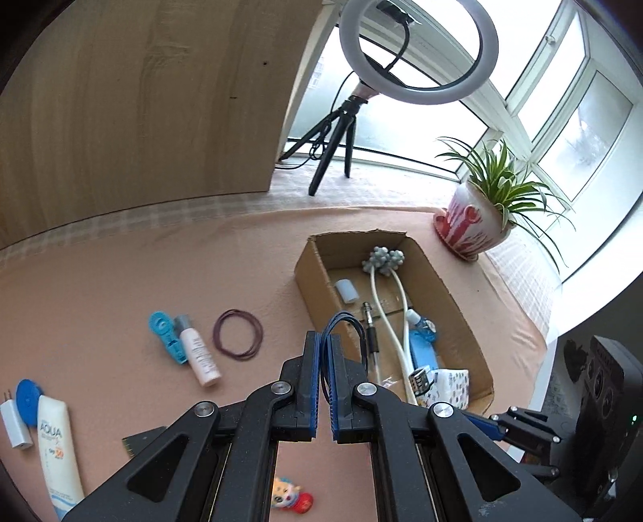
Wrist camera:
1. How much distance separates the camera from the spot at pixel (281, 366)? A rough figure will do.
Maybe 0.23 m.
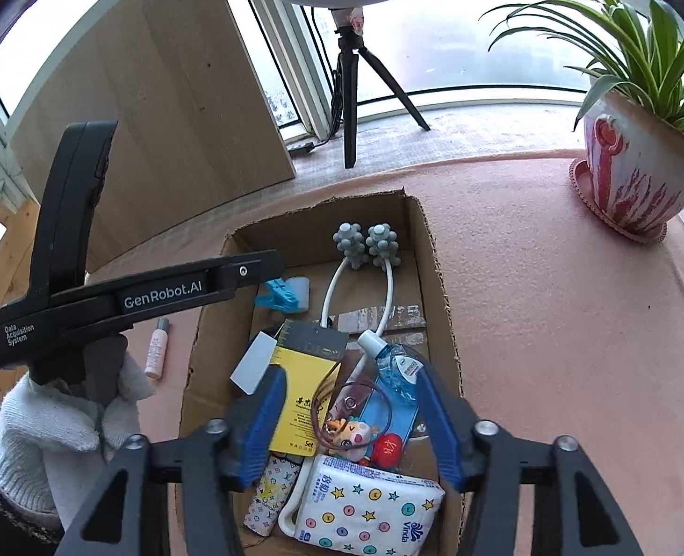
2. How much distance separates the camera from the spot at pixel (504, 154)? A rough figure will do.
Maybe 0.31 m.
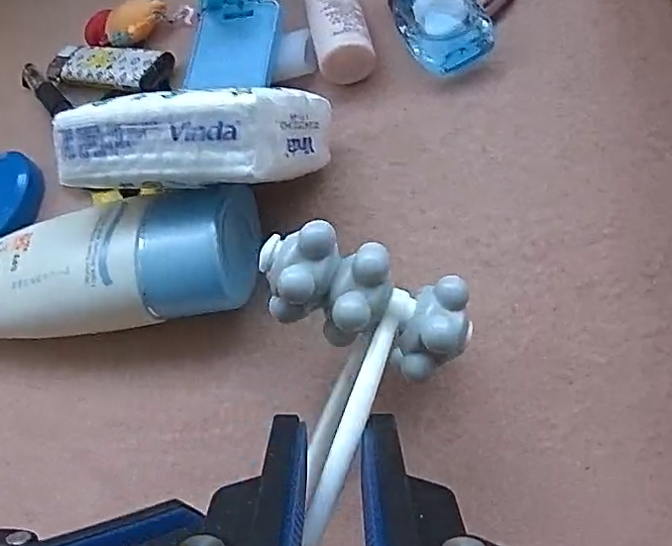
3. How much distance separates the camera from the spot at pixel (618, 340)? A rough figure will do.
Maybe 0.15 m.
